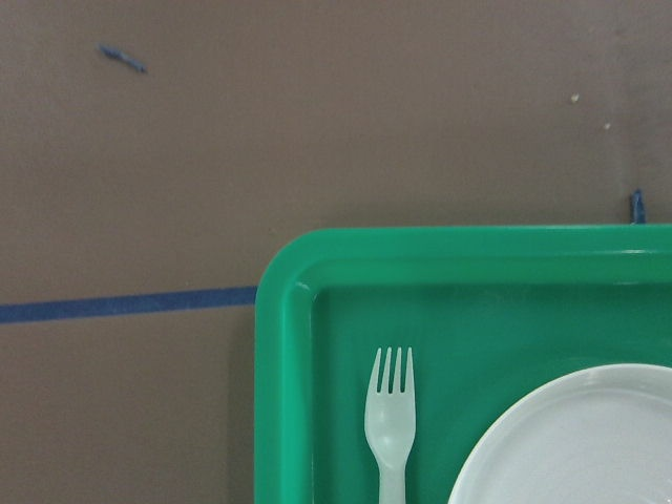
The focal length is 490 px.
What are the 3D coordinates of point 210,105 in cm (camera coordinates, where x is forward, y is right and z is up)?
(27.6, -7.1, 8.4)

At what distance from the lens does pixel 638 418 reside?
24.1cm

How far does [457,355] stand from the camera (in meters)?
0.25

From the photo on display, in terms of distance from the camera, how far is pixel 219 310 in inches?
10.32

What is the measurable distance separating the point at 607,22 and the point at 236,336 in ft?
0.90

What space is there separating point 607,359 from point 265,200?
0.20m

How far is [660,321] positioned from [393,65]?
200 millimetres

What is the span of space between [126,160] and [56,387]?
12.9cm

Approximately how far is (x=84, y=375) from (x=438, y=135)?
0.23 metres

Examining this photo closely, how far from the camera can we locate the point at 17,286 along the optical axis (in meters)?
0.27

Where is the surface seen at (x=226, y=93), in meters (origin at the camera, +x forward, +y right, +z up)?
(0.277, -0.062, 0.091)

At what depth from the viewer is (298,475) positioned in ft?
0.76

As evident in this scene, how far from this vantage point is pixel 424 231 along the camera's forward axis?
0.23 m

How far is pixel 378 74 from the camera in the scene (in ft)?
0.91

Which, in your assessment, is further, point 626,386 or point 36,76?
point 36,76

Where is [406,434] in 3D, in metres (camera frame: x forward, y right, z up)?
(0.245, 0.036, -0.090)

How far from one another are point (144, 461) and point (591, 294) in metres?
0.25

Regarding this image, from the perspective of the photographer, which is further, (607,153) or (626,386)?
(607,153)

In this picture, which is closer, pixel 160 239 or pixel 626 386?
pixel 626 386

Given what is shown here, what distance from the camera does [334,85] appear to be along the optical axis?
0.908 feet

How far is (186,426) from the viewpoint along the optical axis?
255 mm
